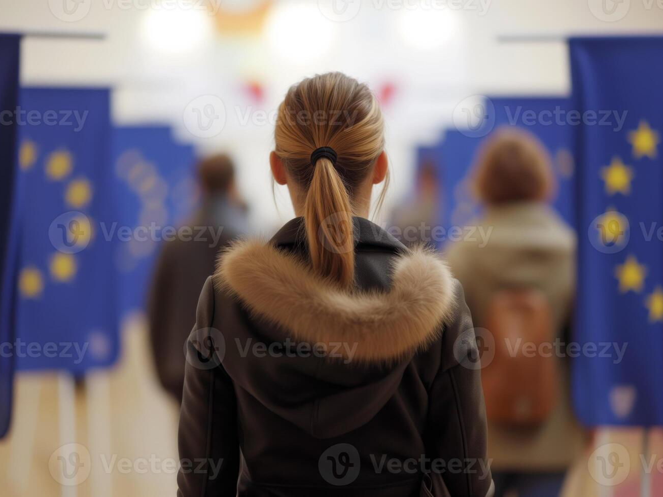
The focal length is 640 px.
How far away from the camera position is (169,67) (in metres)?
5.30

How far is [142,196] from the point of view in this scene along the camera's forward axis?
3315 mm

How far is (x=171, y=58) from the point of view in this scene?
17.2 feet

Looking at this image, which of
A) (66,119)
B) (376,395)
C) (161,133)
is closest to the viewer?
(376,395)

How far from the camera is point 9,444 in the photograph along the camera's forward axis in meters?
3.43

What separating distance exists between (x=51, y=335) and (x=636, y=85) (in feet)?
7.13

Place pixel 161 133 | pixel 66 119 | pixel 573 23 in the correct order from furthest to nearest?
pixel 573 23 → pixel 161 133 → pixel 66 119

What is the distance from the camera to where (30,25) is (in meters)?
4.76

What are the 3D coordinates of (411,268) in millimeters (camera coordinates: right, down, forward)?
(131, 32, 1066)

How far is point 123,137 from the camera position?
326 cm

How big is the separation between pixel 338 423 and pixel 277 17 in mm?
4647

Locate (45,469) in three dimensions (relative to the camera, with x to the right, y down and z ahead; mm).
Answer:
(-1436, 1111, 3184)

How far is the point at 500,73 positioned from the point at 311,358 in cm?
474

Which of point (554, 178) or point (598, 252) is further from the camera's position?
point (554, 178)

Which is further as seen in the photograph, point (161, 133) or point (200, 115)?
point (200, 115)

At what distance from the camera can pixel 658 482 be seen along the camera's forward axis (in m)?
3.05

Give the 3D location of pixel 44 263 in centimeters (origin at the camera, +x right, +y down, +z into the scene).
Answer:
(-110, 6, 244)

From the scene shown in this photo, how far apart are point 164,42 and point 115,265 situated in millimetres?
3113

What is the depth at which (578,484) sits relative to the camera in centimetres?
303

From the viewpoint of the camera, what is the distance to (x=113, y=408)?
439 centimetres

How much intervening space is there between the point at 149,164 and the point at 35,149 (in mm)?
884

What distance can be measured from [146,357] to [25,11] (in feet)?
9.88
